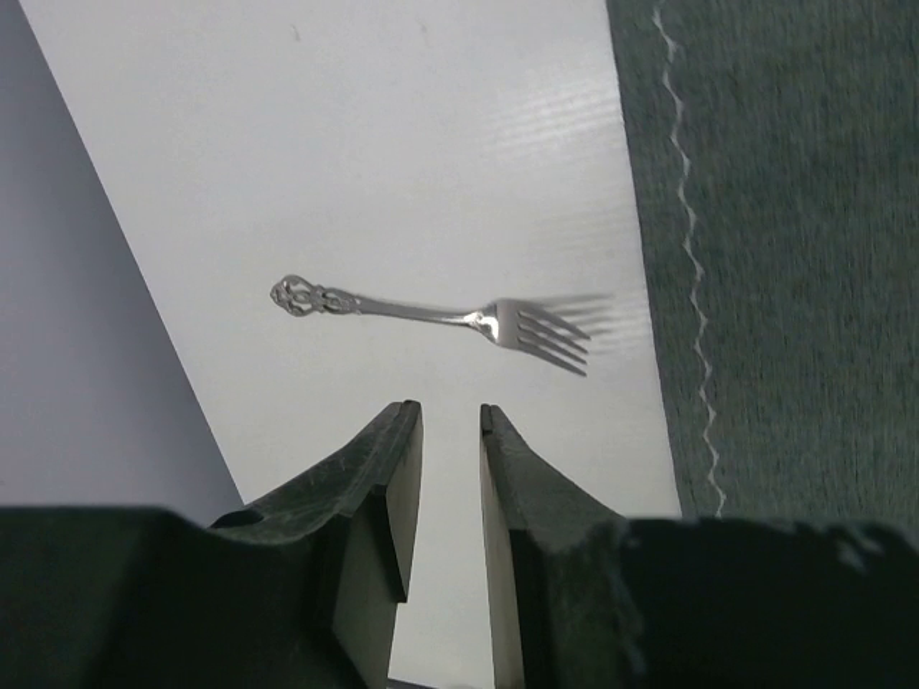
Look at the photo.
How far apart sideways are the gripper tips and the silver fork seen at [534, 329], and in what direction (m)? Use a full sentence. The lateral offset of the silver fork seen at [534, 329] from the gripper fingertips is 0.038 meters right.
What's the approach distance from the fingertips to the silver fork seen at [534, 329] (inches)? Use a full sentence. The approach depth from the fingertips to the silver fork seen at [534, 329] is about 4.2 inches.
